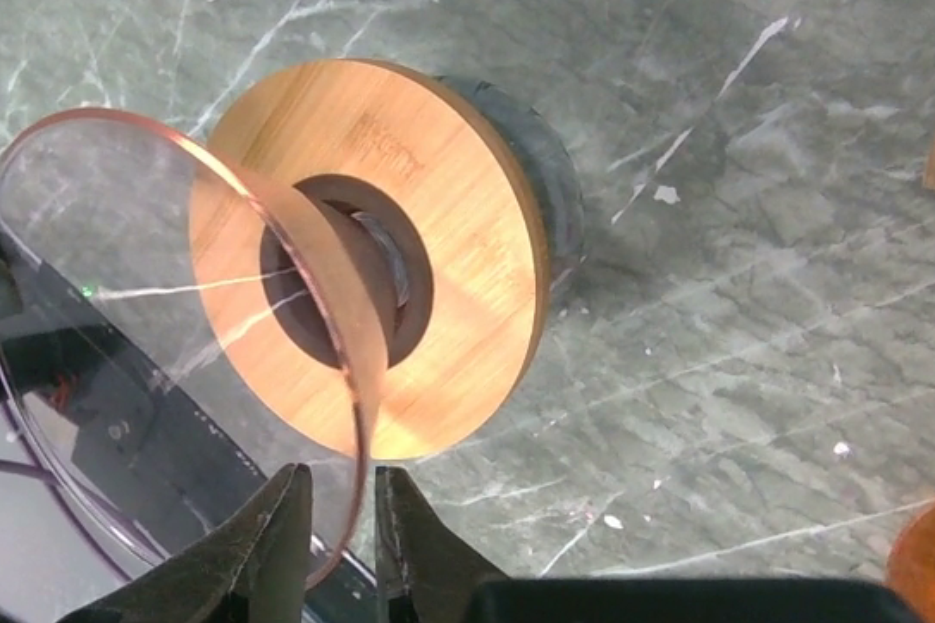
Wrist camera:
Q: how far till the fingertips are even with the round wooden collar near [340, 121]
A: The round wooden collar near [340, 121]: 10.4 centimetres.
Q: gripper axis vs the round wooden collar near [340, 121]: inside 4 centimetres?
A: Yep
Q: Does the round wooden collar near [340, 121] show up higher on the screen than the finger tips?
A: Yep.
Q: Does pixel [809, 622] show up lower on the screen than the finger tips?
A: Yep.
